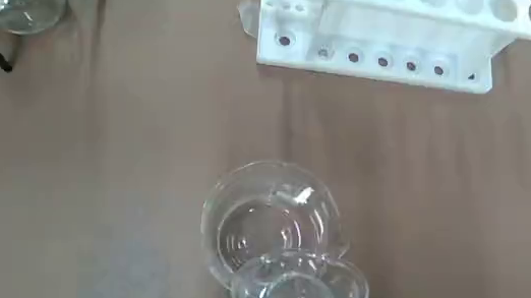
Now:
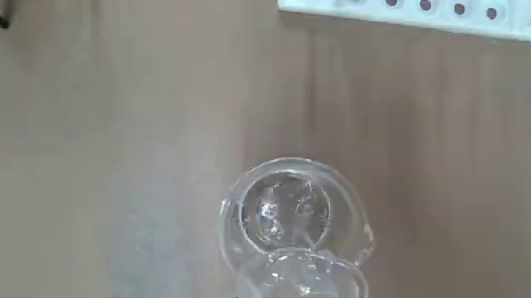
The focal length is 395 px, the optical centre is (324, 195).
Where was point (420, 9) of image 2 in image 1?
[379, 65]
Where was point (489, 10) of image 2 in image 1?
[436, 68]
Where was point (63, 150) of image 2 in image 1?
[47, 179]
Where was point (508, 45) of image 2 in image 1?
[455, 95]
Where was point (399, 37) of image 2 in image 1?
[362, 87]
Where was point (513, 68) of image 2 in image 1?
[461, 114]
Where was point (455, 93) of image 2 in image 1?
[414, 133]
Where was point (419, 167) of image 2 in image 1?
[387, 198]
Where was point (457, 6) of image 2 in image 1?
[409, 64]
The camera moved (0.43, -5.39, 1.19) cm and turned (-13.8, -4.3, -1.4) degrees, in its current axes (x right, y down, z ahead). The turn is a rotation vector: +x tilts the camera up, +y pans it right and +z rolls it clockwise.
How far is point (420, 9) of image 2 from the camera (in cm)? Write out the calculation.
Same point in image 1: (379, 65)
Lens distortion: small
Without the rotation = (379, 65) rotated by (13.8, 4.3, 1.4) degrees = (423, -53)
Shift in y = -53 - 9 = -62 px
Pixels from centre = -53 - 195 = -248 px
Depth = (focal length × move down - pixels from centre × move ahead) / shift = (395 × (-5.39) - (-248) × 1.19) / (-62) = (-2129.05 - (-295.12)) / (-62) = -1833.93 / (-62) = 29.6 cm
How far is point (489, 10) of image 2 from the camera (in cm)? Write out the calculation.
Same point in image 1: (436, 68)
Lens distortion: small
Without the rotation = (436, 68) rotated by (13.8, 4.3, 1.4) degrees = (489, -50)
Shift in y = -50 - 10 = -60 px
Pixels from centre = -50 - 195 = -245 px
Depth = (focal length × move down - pixels from centre × move ahead) / shift = (395 × (-5.39) - (-245) × 1.19) / (-60) = (-2129.05 - (-291.55)) / (-60) = -1837.5 / (-60) = 30.6 cm
